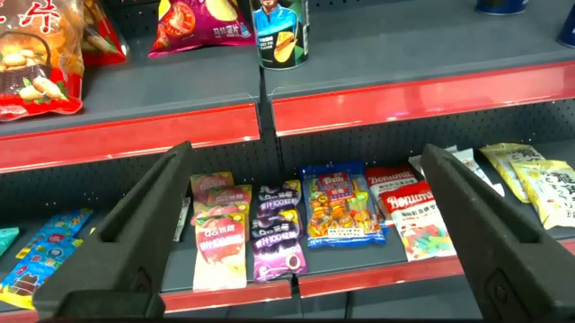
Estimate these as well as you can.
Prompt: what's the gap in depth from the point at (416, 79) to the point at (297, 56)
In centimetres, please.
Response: Around 5.7 centimeters, I think.

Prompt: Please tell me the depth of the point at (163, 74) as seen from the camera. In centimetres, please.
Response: That's 41.2 centimeters.

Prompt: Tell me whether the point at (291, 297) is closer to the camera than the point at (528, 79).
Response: No.

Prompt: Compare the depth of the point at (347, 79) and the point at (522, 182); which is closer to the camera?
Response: I'd say the point at (347, 79).

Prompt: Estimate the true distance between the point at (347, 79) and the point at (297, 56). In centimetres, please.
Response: Close to 8.3 centimeters.

